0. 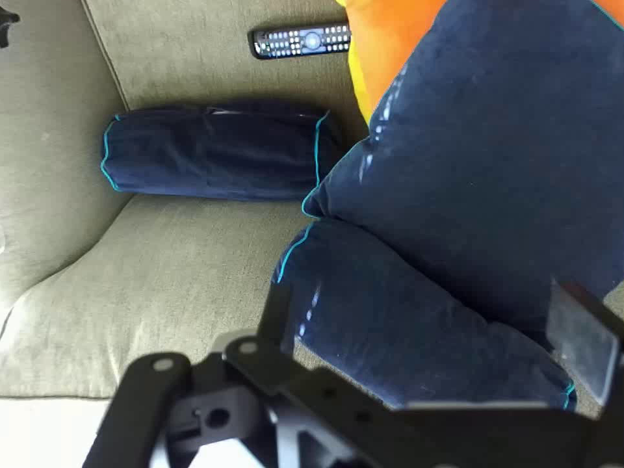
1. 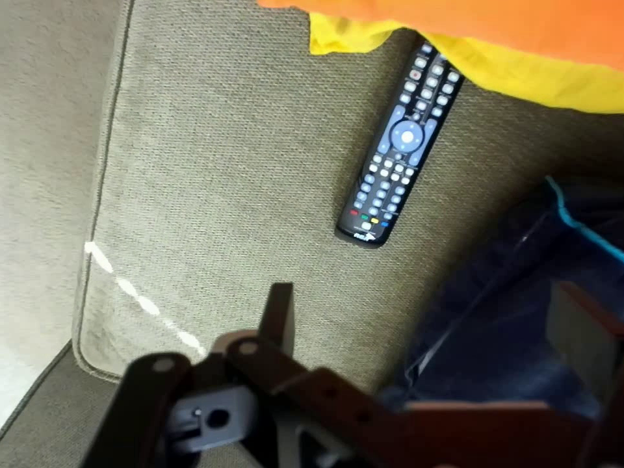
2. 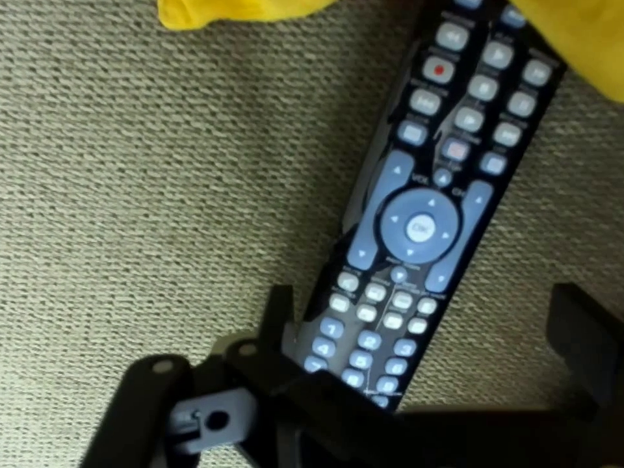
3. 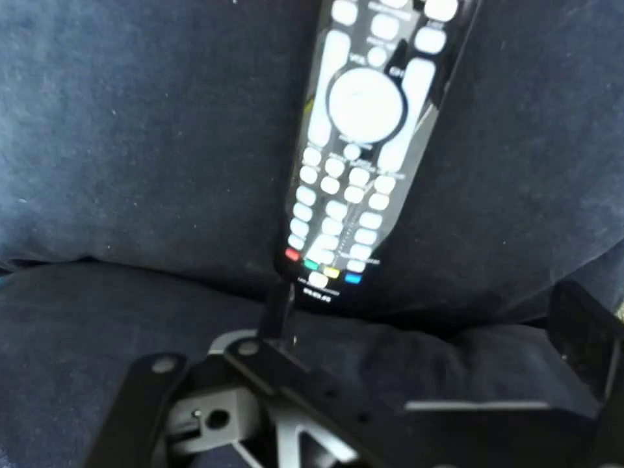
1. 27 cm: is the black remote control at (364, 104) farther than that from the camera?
no
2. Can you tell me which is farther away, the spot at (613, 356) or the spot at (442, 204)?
the spot at (442, 204)
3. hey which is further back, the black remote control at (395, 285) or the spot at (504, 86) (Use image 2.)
the black remote control at (395, 285)
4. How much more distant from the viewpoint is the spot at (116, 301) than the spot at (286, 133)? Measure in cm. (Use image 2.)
2.8 cm
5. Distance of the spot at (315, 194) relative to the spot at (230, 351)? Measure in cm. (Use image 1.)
33.2 cm
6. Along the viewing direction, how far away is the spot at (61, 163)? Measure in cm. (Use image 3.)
21.9 cm
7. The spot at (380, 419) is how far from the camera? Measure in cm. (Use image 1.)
8.4 cm
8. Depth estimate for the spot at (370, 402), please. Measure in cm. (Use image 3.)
8.9 cm
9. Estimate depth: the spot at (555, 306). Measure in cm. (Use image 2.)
15.3 cm
